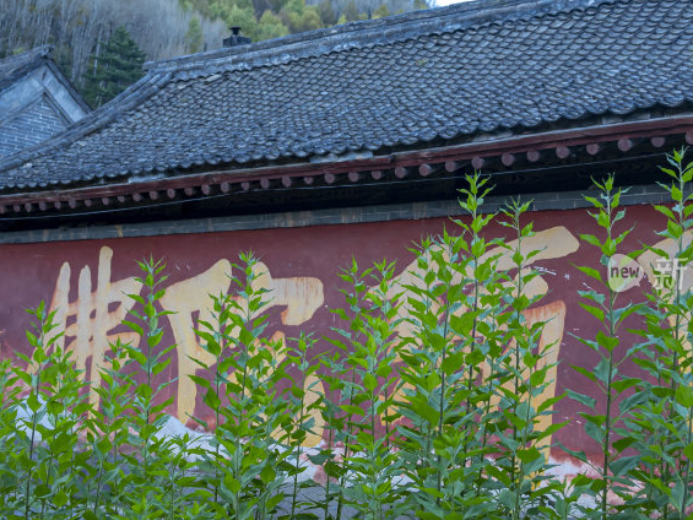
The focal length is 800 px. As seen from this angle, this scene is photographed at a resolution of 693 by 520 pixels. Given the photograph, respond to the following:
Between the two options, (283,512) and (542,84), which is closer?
(283,512)

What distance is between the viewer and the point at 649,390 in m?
1.96

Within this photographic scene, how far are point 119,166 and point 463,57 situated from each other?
167 inches

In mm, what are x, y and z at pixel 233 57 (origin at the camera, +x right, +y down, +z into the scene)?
(-1724, -3115, 12386)

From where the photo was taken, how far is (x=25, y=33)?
3978 cm

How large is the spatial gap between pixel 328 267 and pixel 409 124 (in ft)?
5.06

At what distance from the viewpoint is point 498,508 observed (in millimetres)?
2071

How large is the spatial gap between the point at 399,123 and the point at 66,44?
37.0m

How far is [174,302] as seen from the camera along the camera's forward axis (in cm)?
852

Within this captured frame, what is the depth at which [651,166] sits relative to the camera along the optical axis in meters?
5.90

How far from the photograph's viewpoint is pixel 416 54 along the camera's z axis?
1038cm

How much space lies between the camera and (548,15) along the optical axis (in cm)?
1007

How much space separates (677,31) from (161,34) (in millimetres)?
42666

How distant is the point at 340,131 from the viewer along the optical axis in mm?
7663

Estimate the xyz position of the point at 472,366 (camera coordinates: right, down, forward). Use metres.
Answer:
(0.35, 0.30, 2.21)

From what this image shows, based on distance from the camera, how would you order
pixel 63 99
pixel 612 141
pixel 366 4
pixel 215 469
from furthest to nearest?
pixel 366 4 → pixel 63 99 → pixel 612 141 → pixel 215 469

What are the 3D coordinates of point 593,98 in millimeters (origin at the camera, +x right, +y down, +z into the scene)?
(1999, -1307, 6376)

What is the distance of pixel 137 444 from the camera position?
101 inches

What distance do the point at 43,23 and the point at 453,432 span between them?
43.4 meters

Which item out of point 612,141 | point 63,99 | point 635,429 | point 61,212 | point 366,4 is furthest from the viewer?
point 366,4

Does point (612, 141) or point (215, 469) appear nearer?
point (215, 469)

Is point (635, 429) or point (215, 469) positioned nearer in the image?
point (635, 429)

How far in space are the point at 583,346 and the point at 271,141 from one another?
3.64 metres
